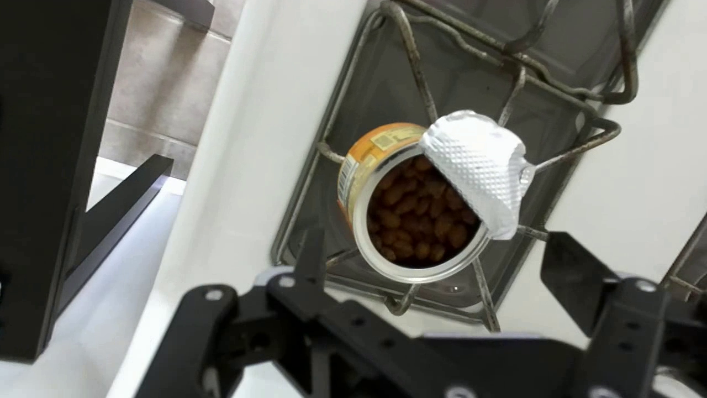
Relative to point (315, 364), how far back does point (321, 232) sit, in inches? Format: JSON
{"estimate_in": 2.2}
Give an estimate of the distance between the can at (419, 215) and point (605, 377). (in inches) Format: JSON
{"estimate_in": 7.1}
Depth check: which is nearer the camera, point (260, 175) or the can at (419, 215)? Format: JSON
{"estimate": "can at (419, 215)"}
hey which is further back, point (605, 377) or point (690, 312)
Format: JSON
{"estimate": "point (690, 312)"}
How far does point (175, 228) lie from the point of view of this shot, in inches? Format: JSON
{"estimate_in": 11.3}
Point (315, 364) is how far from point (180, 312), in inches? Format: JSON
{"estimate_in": 1.4}
